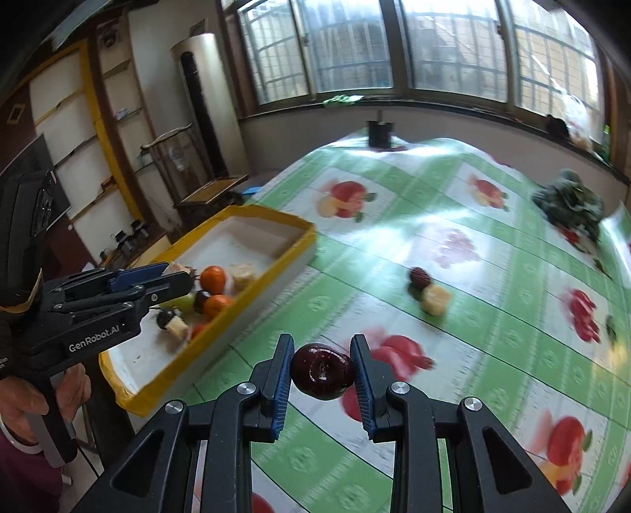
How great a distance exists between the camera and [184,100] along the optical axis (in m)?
1.383

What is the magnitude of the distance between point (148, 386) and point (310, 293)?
0.632 feet

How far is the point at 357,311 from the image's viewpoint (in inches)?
9.48

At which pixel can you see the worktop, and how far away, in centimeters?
[454,244], 28.5 centimeters

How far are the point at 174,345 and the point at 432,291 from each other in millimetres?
284

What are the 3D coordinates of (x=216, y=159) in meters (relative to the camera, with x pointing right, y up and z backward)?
(-0.779, 0.936, -1.599)

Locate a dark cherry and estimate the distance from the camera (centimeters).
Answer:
(323, 371), 10.0 centimeters

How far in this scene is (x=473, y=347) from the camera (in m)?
0.185

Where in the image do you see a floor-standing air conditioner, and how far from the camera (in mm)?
(205, 102), 1265 mm

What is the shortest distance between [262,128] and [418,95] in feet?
3.986

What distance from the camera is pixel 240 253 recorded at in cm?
33.4

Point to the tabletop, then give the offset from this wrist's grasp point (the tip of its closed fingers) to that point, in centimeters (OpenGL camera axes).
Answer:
[493, 276], offset (20.9, 4.1, -10.6)

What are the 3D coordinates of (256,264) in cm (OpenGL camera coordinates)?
(-8.1, 2.1, -31.4)

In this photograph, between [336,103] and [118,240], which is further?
[118,240]

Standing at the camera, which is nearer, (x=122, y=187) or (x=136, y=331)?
(x=136, y=331)

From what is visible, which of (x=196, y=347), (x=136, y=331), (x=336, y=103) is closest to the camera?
(x=136, y=331)

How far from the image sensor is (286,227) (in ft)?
1.061

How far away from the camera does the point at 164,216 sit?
1.757 meters

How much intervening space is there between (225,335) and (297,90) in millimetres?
1972

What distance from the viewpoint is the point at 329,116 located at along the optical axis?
1.280 m

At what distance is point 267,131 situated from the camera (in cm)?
162.6
